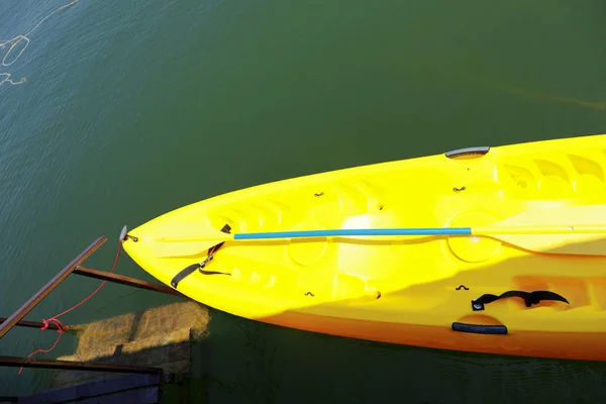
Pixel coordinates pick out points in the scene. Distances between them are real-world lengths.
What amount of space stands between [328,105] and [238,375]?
366 centimetres

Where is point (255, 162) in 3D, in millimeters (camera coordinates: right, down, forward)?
(-659, -548, 5336)

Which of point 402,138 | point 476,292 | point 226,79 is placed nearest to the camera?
point 476,292

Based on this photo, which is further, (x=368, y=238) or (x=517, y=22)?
(x=517, y=22)

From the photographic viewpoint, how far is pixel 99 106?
6.75m

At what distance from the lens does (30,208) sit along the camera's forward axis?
19.4ft

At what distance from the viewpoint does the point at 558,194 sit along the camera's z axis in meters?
3.45

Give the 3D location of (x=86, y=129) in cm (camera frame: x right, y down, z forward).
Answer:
(-364, -121, 652)

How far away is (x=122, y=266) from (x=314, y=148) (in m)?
2.83

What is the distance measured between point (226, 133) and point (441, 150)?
3.01 metres

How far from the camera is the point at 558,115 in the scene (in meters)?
4.52

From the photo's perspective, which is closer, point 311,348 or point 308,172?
point 311,348

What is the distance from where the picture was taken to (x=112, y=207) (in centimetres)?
546

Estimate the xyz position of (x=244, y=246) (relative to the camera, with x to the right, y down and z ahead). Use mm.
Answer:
(-589, 456, 3939)

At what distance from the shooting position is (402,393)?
139 inches

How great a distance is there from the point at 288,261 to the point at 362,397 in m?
1.43

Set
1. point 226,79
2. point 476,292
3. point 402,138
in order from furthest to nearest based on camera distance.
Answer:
point 226,79
point 402,138
point 476,292

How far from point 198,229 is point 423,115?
316 centimetres

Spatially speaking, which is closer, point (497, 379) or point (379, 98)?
point (497, 379)

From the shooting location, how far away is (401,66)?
217 inches

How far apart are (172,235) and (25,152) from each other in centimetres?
465

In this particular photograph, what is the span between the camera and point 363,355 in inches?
148

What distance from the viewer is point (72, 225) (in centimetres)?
548
